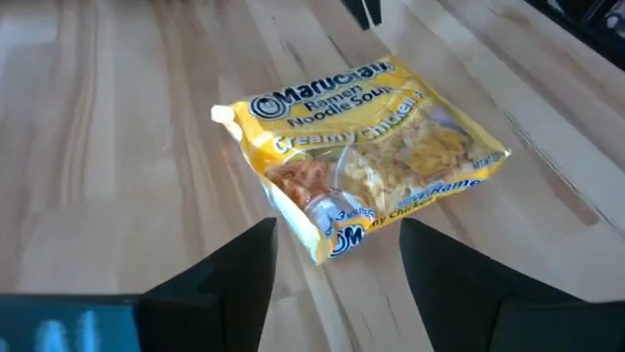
- gripper pushed 3.4 in where it points... still short of the yellow Maruchan noodle packet @ [361, 147]?
- no
- Say whether the arm needs to shift left or right to align with the yellow Maruchan noodle packet @ [361, 147].
- The lateral correction needed for the yellow Maruchan noodle packet @ [361, 147] is to the right.
